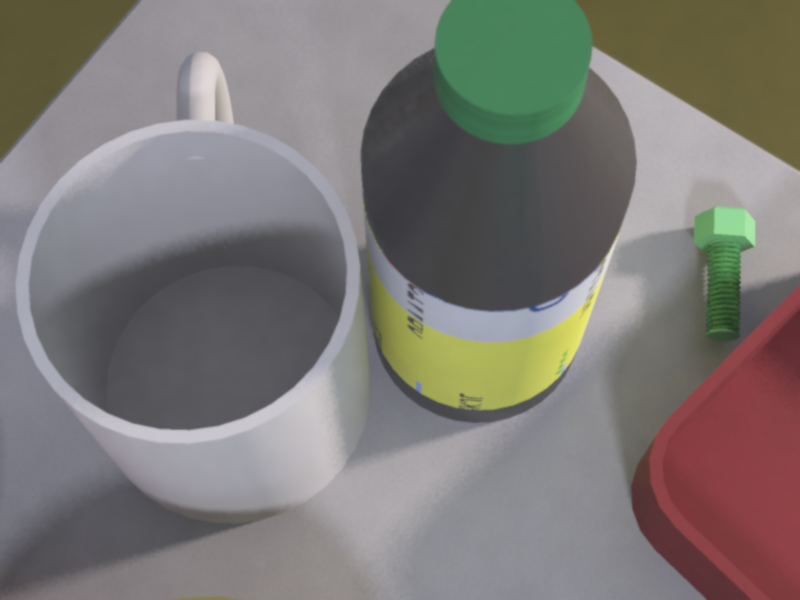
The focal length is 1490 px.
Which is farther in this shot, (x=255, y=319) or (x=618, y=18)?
(x=618, y=18)

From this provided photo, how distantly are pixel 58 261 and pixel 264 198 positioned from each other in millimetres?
56

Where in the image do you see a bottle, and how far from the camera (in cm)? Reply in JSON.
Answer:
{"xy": [492, 206], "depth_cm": 30.6}

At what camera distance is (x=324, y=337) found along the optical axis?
43.7 cm

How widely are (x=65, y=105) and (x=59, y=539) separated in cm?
13.7

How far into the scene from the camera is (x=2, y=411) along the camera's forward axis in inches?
17.10

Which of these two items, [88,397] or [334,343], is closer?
[334,343]

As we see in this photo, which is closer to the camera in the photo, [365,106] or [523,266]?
[523,266]

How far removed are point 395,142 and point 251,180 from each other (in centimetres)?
7.5

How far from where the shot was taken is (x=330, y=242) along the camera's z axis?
0.38m

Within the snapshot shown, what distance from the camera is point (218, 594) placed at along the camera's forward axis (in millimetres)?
417

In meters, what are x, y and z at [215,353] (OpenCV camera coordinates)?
(-0.054, 0.016, 0.435)

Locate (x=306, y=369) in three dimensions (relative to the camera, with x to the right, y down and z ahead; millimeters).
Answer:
(-27, 20, 434)

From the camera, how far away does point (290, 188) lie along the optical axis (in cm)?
37.2

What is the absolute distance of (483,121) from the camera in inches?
11.12

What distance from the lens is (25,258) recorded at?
347 millimetres

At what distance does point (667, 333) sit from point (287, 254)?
11.5 cm

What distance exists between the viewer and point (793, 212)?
45.3 cm
